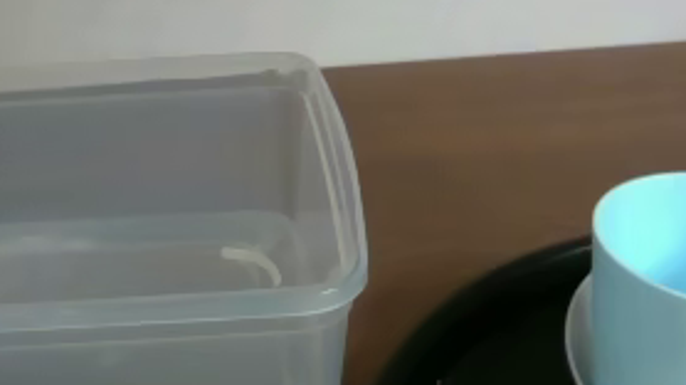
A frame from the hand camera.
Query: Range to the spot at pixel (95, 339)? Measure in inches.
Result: Approximately 8.5 in
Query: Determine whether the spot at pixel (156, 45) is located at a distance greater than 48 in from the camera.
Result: No
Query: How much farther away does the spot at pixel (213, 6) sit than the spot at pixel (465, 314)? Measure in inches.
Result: Approximately 9.1 in
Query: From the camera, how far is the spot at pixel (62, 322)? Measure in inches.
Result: Approximately 8.5 in
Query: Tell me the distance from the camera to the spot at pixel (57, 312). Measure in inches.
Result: Approximately 8.5 in
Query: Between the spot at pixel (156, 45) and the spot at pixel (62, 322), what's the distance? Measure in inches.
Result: Approximately 16.3 in
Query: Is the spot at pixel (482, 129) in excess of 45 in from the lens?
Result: No
